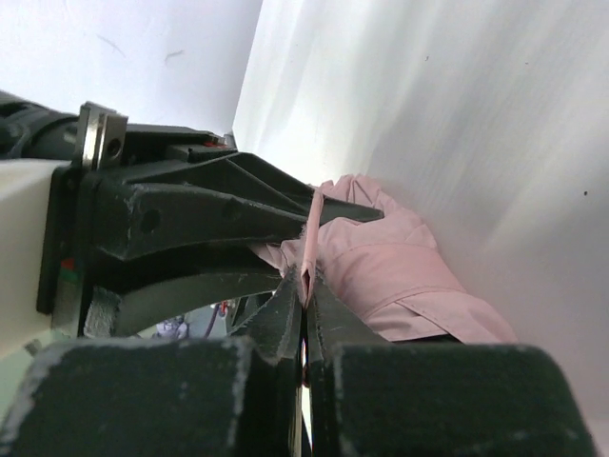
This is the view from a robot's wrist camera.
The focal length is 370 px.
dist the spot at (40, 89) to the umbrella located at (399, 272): 71 cm
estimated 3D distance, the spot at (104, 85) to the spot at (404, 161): 62 cm
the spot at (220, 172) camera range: 15 cm
